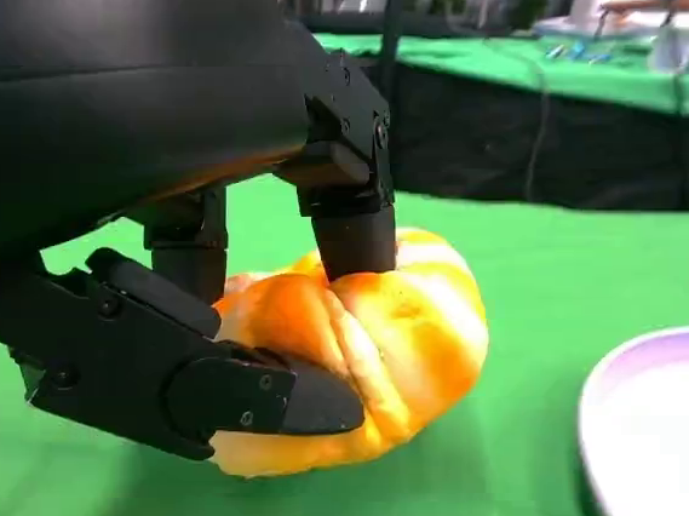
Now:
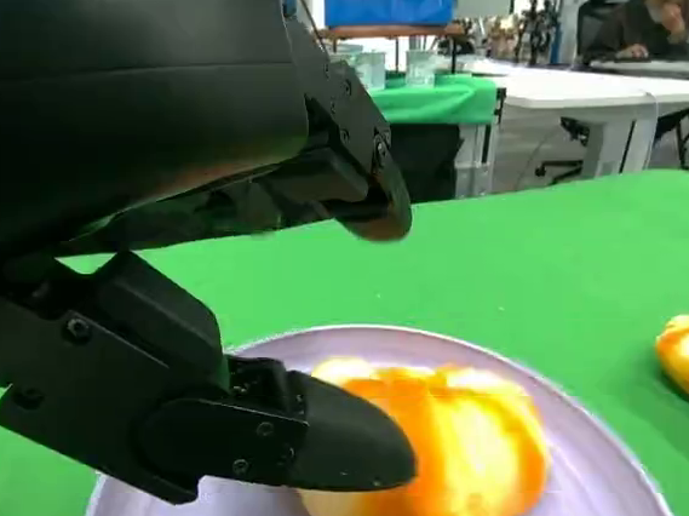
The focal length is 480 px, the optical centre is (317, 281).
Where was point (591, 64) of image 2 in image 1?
out of view
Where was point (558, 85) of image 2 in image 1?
out of view
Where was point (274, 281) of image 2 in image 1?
[621, 267]
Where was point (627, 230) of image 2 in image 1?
out of view
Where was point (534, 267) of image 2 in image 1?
out of view
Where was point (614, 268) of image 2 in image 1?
out of view
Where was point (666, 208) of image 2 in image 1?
out of view
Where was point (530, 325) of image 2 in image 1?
out of view
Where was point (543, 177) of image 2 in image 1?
out of view
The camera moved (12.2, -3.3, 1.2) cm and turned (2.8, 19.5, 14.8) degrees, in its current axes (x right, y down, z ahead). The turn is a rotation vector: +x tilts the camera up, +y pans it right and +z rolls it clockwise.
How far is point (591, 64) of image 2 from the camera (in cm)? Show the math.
Same point in image 1: out of view, so can't triangulate
Depth ≈ 230.1 cm
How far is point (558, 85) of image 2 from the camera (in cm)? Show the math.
Same point in image 1: out of view, so can't triangulate
Depth ≈ 101.1 cm
